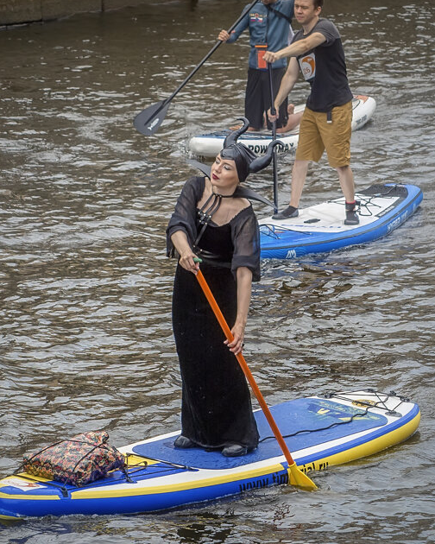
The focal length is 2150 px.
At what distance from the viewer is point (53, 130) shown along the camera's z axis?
76.6 ft

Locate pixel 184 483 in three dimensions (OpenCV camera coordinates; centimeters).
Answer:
(-16, 102, 1036)

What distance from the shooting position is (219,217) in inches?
405

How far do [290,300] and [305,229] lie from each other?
6.41ft

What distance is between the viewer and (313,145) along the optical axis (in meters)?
17.3

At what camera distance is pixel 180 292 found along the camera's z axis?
10531 mm

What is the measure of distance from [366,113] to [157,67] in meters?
5.26

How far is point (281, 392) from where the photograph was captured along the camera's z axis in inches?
498

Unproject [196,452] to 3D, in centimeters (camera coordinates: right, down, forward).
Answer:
(-11, 92, 1095)

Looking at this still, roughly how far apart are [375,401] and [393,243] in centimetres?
541

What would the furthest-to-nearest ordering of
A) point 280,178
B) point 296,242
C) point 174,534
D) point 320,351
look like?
point 280,178 → point 296,242 → point 320,351 → point 174,534

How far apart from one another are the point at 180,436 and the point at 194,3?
984 inches

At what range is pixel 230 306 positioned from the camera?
1070 cm

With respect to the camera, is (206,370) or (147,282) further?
(147,282)

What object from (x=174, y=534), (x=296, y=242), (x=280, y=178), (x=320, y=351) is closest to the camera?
(x=174, y=534)

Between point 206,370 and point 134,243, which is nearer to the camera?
point 206,370

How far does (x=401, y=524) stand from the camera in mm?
10132

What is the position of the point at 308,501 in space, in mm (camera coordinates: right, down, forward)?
(447, 1125, 10543)

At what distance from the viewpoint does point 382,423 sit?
11.4m

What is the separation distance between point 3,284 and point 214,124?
7.84 meters

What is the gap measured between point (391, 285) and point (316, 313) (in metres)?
0.95

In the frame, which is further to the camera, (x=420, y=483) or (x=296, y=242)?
(x=296, y=242)

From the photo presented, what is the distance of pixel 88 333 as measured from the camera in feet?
46.7
